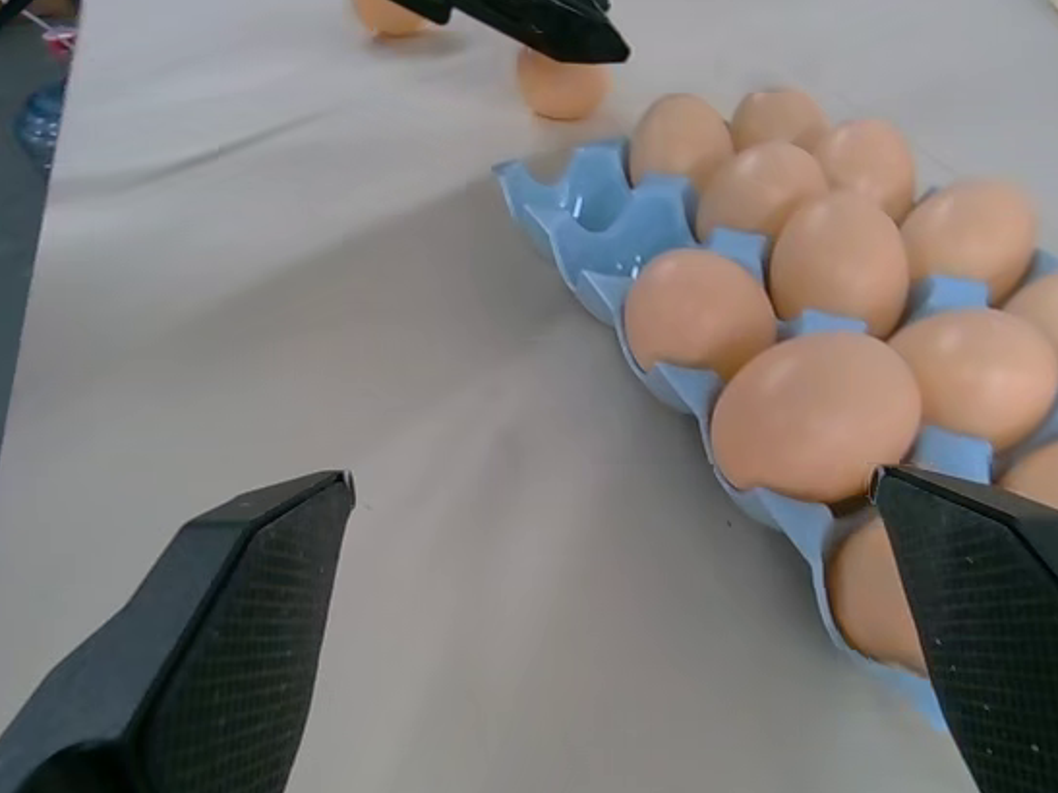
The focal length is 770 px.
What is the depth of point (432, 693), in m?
0.17
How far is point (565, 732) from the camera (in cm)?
16.7
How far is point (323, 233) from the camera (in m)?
0.31
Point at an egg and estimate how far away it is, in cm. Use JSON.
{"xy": [824, 409], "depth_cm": 18.4}
